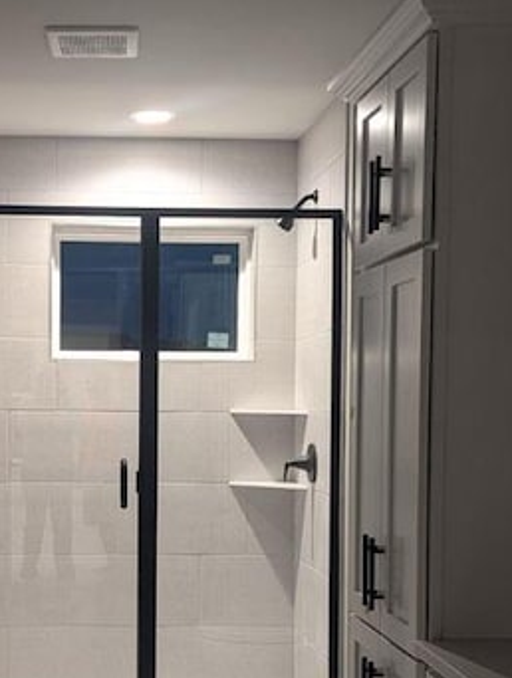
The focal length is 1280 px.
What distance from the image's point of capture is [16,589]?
4.43 m

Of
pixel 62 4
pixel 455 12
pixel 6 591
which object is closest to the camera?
pixel 455 12

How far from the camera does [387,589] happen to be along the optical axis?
294 cm

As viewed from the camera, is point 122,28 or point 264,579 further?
point 264,579

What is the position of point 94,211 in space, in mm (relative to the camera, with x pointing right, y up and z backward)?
(-574, 451, -4519)

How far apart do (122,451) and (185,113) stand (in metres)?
1.37

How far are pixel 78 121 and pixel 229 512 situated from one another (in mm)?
1695

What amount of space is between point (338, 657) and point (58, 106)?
2.28 m

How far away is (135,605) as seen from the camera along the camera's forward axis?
14.7ft

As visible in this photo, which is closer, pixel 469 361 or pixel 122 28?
pixel 469 361

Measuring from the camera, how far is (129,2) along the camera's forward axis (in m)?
3.59

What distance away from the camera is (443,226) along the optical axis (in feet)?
8.86

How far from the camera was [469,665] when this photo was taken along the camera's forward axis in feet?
7.96

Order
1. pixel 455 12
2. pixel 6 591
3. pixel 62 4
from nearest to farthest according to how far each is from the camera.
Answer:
pixel 455 12 → pixel 62 4 → pixel 6 591

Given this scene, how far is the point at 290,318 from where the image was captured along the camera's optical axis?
4786 mm

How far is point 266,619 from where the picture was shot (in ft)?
15.2

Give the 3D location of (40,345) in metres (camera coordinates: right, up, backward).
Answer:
(-0.76, -0.02, -4.49)

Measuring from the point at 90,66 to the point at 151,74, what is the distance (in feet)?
0.75

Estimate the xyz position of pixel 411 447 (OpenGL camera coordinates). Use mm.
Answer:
(331, -234, -2774)

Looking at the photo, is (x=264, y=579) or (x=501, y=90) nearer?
(x=501, y=90)

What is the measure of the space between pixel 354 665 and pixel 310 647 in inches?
55.1

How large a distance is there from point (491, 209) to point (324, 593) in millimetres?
2191

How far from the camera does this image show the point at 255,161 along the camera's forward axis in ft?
18.2
